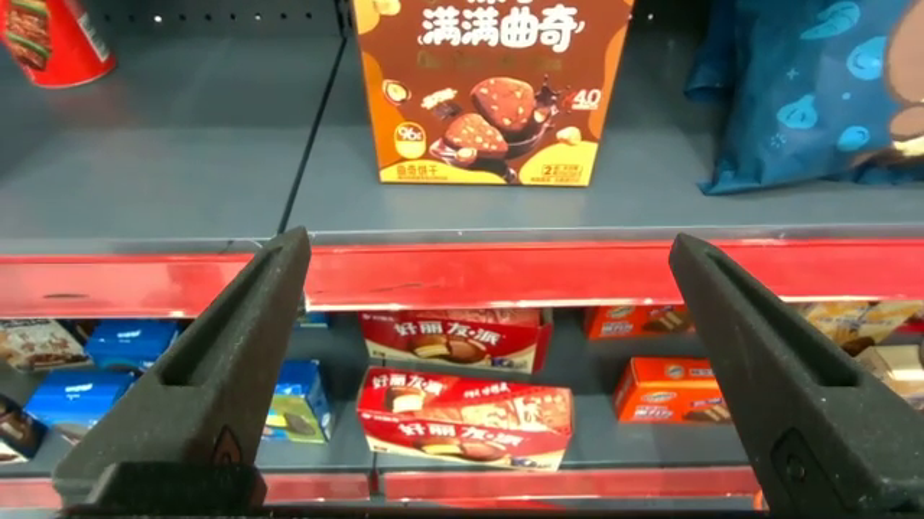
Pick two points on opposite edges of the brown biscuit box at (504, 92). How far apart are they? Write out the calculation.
Physical size ≈ 13.2 cm
Endpoints: (367, 92), (611, 92)
Size in pixels = 611 − 367 = 244 px
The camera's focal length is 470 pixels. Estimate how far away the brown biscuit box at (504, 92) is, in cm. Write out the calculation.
Depth = focal length × physical size / size in pixels = 470 × 13.2 / 244 = 25.4 cm
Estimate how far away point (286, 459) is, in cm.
57.9
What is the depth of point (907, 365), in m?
0.520
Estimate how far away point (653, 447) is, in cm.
58.3
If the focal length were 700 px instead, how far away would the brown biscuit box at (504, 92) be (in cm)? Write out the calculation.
Depth = focal length × physical size / size in pixels = 700 × 13.2 / 244 = 37.9 cm
